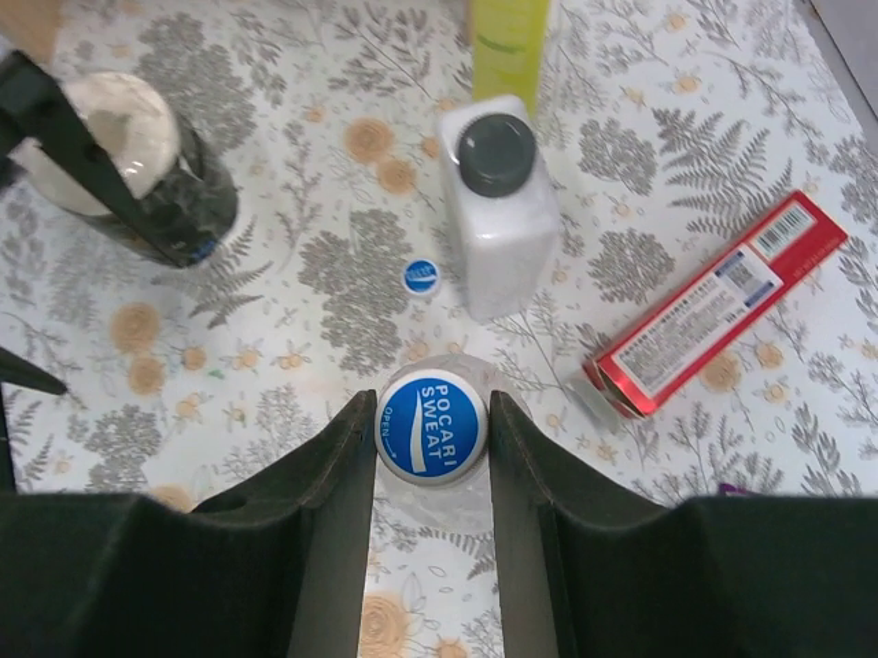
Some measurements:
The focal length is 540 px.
camera-relative depth of the white bottle @ <495, 207> versus the blue bottle cap @ <431, 437>: closer or farther?
[A] farther [B] closer
A
Would getting the loose blue cap @ <420, 276> to the white bottle @ <495, 207> involve moving it closer to the camera or farther from the camera?
[A] closer [B] farther
A
Is the loose blue cap @ <420, 276> too wide for fingers limited to a 1.6 inches opening?
[A] Yes [B] No
B
Picture-wise, does getting the white bottle @ <495, 207> to the blue bottle cap @ <431, 437> require moving it down or up?
[A] down [B] up
A
The loose blue cap @ <420, 276> stays where it is. Does the blue bottle cap @ <431, 437> need to move up or down in the image to get there?
[A] up [B] down
A
